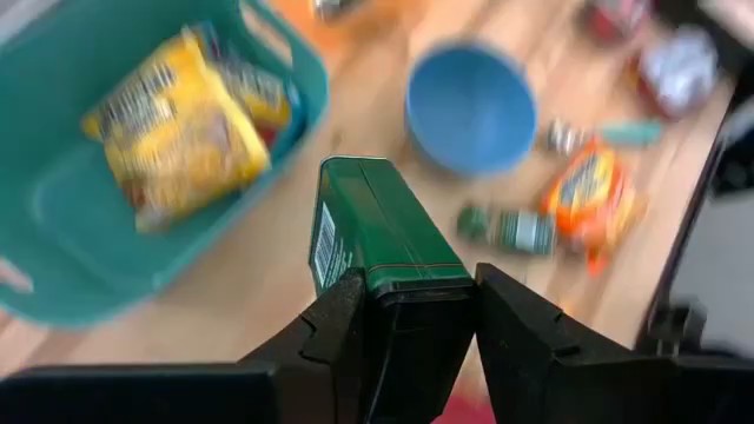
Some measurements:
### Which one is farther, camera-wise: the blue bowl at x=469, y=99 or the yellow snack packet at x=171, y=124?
the blue bowl

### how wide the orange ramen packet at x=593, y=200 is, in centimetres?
9.8 centimetres

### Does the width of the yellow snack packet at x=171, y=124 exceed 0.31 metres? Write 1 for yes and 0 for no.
0

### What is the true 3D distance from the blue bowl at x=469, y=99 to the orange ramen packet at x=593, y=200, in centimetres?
19.1 centimetres

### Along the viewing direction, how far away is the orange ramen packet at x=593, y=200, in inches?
17.8 inches

